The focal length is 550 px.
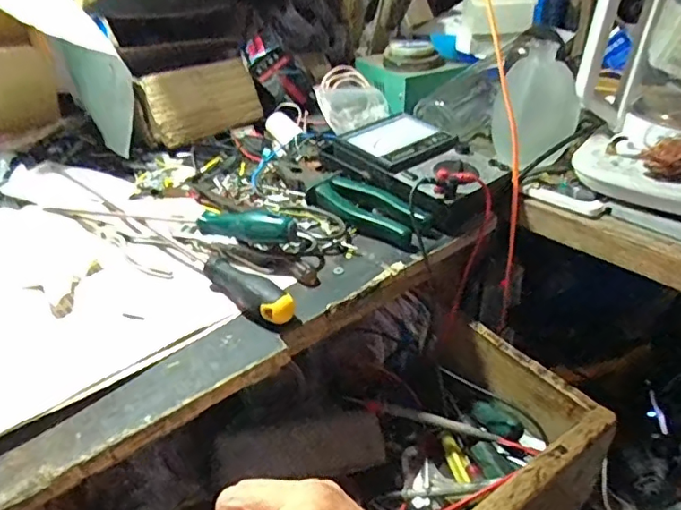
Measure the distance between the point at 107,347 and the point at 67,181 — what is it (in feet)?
0.918

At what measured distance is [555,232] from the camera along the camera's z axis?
561 mm

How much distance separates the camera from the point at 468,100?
72.0 centimetres

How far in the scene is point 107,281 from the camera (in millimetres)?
491

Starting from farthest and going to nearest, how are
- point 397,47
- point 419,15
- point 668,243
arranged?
point 419,15 → point 397,47 → point 668,243

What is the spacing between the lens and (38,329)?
0.445 m

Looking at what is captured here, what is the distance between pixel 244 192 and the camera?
0.611 metres

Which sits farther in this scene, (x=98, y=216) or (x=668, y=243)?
(x=98, y=216)

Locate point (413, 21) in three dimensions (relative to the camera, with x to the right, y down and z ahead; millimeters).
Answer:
(109, -349, 823)

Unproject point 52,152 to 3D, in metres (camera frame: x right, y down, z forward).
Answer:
(-0.358, -0.128, 0.688)

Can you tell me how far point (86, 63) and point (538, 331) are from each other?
71.2 centimetres

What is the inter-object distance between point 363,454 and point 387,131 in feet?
1.145

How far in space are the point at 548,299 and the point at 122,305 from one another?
2.010 ft

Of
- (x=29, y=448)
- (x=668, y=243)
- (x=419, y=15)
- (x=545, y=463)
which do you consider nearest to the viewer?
(x=29, y=448)

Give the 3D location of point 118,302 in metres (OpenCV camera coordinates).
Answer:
(-0.187, 0.040, 0.467)

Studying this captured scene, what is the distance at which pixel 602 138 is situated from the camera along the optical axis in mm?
584

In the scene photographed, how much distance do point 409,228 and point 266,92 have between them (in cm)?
31.1

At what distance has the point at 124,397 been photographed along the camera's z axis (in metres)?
0.386

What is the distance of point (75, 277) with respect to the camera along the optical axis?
48.4 cm

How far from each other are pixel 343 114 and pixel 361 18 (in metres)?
0.207

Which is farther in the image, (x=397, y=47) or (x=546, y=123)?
(x=397, y=47)

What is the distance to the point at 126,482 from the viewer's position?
454 mm

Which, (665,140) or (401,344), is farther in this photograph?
(401,344)
